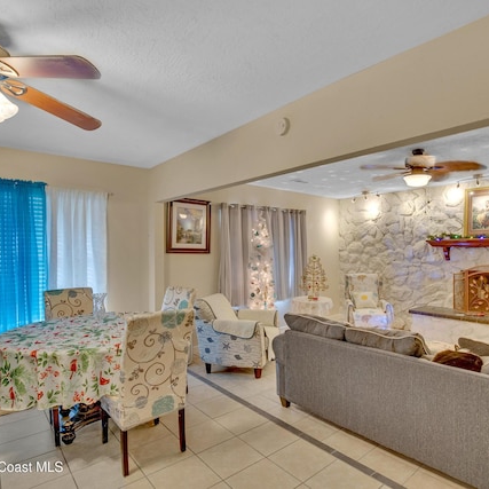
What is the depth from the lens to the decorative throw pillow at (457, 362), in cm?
199.7
